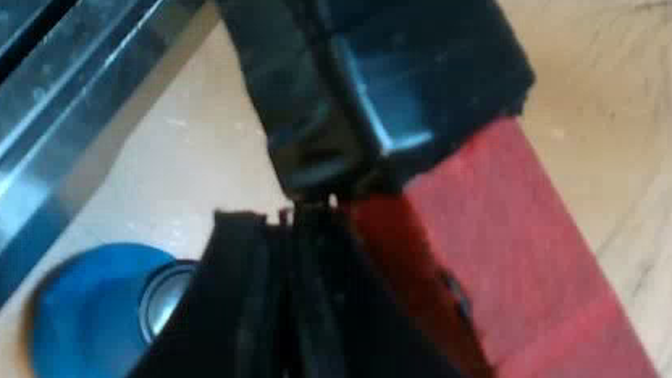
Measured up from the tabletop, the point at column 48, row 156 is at 5cm.
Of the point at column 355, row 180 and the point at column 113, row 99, the point at column 113, row 99 is lower.
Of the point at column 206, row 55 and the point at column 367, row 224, the point at column 367, row 224 is higher.
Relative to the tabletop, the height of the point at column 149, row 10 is 5cm.
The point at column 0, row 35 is 6cm above the tabletop.
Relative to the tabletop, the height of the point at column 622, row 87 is 0cm.
